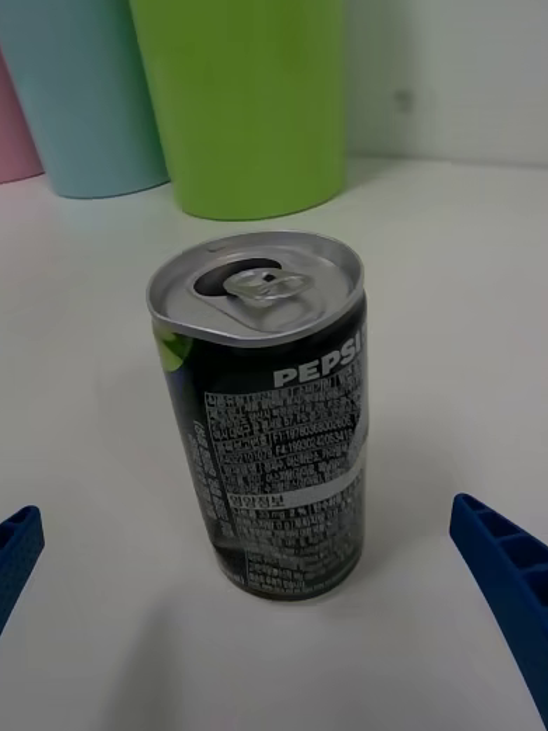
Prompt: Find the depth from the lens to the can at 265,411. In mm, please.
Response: 125

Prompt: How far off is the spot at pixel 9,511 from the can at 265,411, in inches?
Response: 5.6

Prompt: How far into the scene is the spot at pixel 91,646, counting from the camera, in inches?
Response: 6.6

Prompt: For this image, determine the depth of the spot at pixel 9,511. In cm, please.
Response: 21.3

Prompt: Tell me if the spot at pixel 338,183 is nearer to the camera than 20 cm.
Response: no

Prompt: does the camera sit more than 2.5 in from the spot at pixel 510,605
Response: yes

